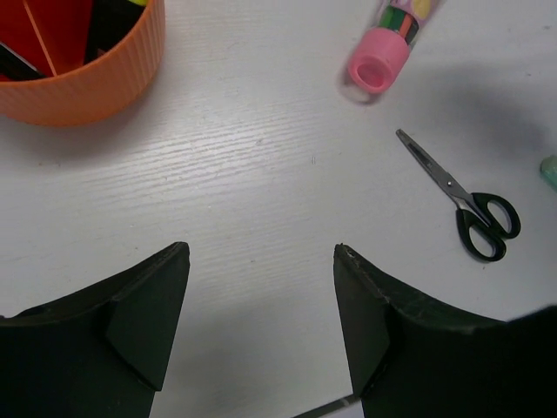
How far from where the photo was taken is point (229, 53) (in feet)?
0.925

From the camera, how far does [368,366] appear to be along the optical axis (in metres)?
0.093

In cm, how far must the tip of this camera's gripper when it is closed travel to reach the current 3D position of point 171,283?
4.0

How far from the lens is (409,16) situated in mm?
278

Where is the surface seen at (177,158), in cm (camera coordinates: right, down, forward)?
(-7.4, -4.2, 26.7)

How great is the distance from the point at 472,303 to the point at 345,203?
6.33 inches

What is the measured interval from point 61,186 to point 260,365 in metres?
0.204

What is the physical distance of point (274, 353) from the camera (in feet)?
0.908

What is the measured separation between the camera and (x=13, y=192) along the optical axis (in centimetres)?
23.9

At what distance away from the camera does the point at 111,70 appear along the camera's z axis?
0.183m

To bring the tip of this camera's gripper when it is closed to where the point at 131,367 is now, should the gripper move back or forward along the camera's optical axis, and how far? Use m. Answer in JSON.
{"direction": "back", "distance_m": 0.057}

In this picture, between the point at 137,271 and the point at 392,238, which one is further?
the point at 392,238

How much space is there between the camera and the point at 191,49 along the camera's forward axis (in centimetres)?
27.5

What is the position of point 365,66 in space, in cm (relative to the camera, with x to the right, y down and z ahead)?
(7.7, -12.0, 28.0)

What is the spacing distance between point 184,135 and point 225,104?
43mm

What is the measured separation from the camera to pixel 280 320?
279 millimetres

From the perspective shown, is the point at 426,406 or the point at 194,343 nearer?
the point at 426,406

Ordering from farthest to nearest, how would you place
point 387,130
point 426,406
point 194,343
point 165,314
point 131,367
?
point 387,130 > point 194,343 > point 165,314 > point 131,367 > point 426,406

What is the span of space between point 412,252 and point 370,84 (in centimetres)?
15.3

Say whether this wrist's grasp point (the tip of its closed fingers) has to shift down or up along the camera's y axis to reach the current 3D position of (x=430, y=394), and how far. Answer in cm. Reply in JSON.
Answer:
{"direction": "down", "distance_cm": 1.6}

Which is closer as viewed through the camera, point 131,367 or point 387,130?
point 131,367

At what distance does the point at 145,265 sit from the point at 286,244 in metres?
0.179

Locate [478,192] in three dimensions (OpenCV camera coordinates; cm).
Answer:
(20.2, -1.9, 33.2)

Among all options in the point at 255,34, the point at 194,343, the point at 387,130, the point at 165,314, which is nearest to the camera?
the point at 165,314

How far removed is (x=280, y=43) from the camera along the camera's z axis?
0.961ft

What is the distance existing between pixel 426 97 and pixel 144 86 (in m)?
0.254

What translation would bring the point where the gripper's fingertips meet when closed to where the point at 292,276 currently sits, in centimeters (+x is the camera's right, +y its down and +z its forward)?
(2.3, 3.6, 13.4)
